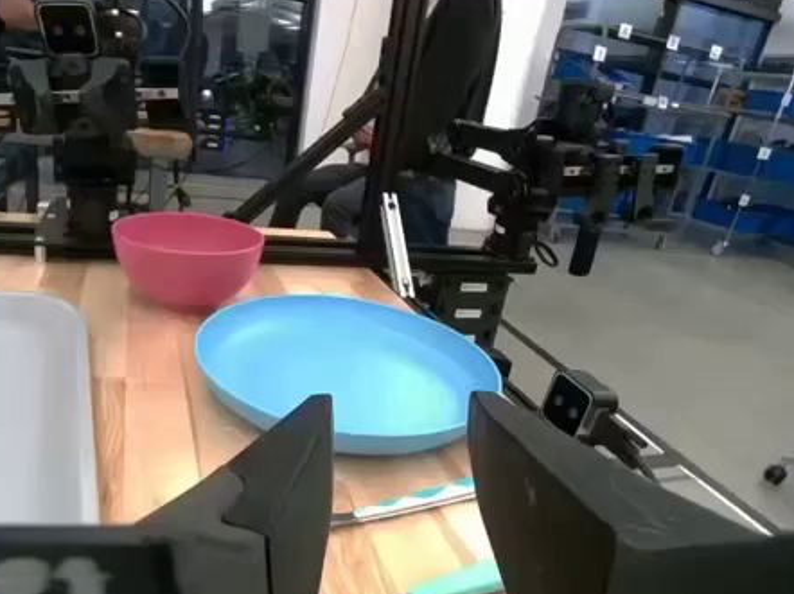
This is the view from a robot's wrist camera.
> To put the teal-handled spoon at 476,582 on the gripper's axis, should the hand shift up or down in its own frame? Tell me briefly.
Shift down.
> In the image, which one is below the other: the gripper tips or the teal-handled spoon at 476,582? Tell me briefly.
The teal-handled spoon at 476,582 appears below the gripper tips in the image.
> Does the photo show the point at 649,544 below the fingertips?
Yes.
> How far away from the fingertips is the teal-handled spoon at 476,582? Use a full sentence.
The distance separating the teal-handled spoon at 476,582 from the fingertips is 24.4 centimetres.
